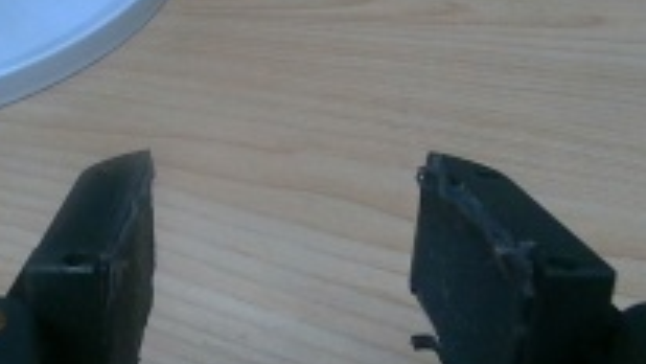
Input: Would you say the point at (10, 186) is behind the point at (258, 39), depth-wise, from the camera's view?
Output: no
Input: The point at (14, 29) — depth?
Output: roughly 0.258 m
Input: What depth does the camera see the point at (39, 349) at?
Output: roughly 0.065 m
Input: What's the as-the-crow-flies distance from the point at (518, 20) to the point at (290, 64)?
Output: roughly 0.087 m
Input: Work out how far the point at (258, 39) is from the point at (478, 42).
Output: roughly 0.081 m
